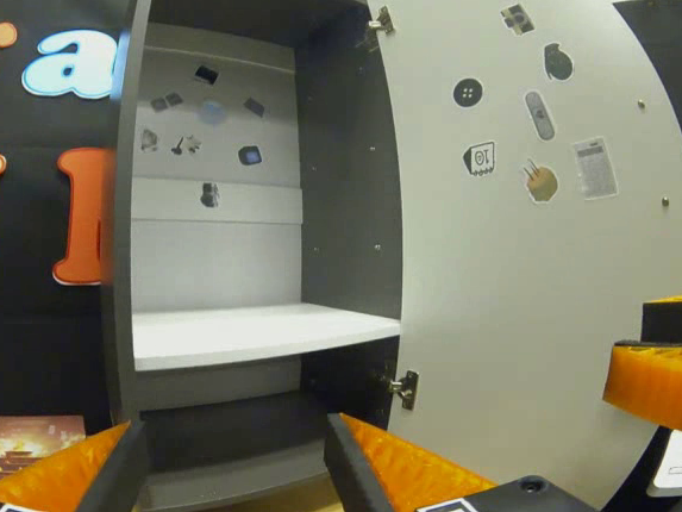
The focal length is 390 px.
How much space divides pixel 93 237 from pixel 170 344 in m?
0.43

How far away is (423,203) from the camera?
468 millimetres

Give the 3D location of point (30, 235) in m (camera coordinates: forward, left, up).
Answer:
(0.540, 0.576, 0.046)

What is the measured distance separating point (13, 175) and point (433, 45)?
2.538 ft

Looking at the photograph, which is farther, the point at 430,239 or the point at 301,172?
the point at 301,172

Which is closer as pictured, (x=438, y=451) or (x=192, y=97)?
(x=438, y=451)

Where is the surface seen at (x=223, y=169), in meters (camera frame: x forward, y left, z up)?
(0.628, 0.201, 0.174)

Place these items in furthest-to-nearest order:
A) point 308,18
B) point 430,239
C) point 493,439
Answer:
point 308,18 → point 430,239 → point 493,439

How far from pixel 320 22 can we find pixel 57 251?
0.72 m

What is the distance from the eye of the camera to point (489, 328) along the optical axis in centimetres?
39.2

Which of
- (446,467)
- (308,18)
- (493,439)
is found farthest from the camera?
(308,18)

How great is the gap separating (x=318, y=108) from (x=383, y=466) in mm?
673

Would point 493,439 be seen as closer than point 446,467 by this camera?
No

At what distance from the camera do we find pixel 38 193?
0.55 meters

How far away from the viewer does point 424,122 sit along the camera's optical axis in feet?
1.50

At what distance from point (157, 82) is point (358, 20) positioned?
0.38m

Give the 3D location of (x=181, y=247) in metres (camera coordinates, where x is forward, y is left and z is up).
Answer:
(0.574, 0.255, 0.017)

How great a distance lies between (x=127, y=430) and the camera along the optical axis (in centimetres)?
11.9

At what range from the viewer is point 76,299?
59.6 cm

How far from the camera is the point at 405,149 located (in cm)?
48.9

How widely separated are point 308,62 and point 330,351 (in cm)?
61.9

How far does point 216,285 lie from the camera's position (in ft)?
2.02

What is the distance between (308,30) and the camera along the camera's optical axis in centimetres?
63.4
